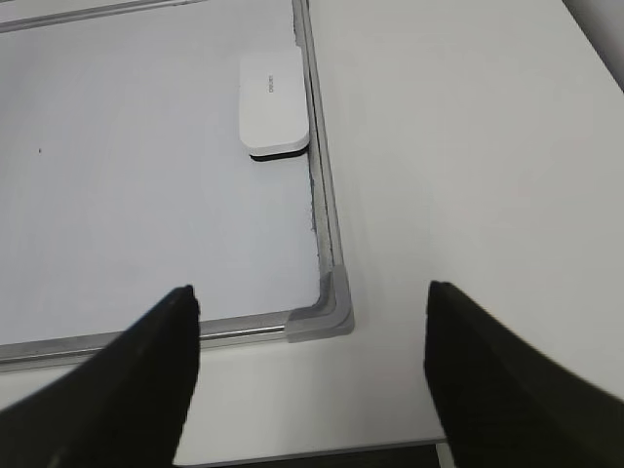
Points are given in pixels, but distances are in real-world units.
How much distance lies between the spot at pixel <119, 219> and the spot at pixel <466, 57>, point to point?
Approx. 14.0 inches
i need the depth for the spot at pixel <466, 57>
Approx. 18.5 inches
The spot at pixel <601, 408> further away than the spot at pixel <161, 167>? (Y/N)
N
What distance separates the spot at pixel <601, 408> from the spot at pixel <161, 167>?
Approx. 16.2 inches
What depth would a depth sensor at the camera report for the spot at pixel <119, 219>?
Approx. 15.9 inches
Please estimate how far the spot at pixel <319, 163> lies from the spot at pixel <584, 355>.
Approx. 9.3 inches
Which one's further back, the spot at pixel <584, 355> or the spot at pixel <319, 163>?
The spot at pixel <319, 163>
